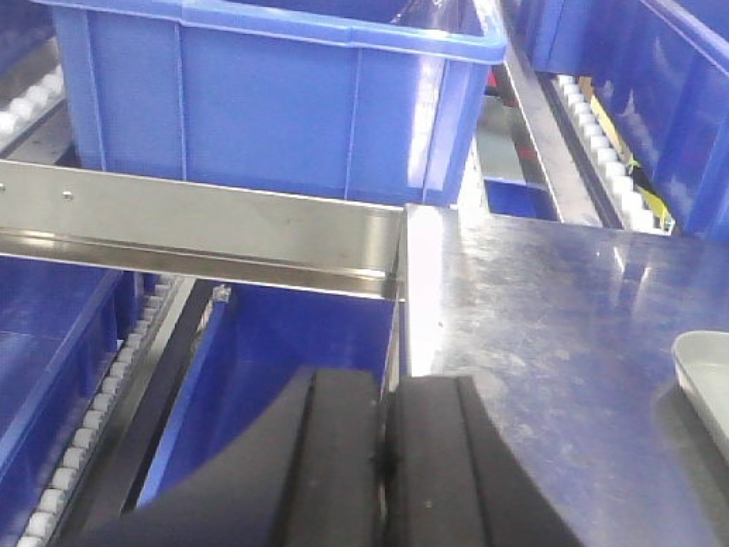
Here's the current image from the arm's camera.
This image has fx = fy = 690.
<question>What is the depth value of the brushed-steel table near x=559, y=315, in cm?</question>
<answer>About 44.5 centimeters</answer>
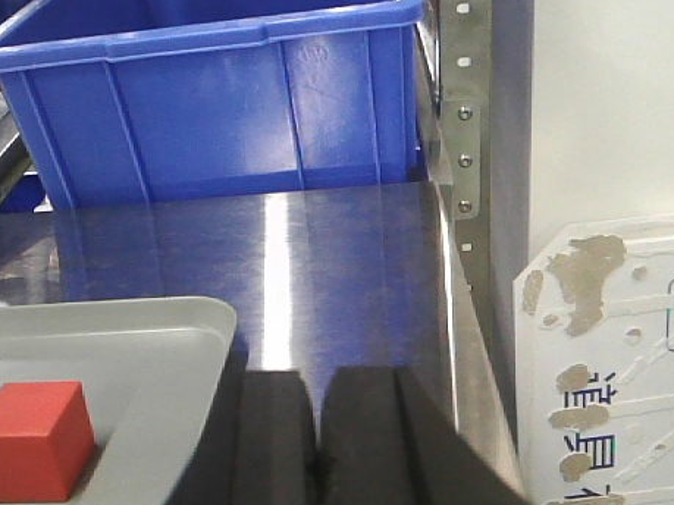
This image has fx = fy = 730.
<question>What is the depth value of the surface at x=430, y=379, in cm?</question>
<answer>About 36.9 centimeters</answer>
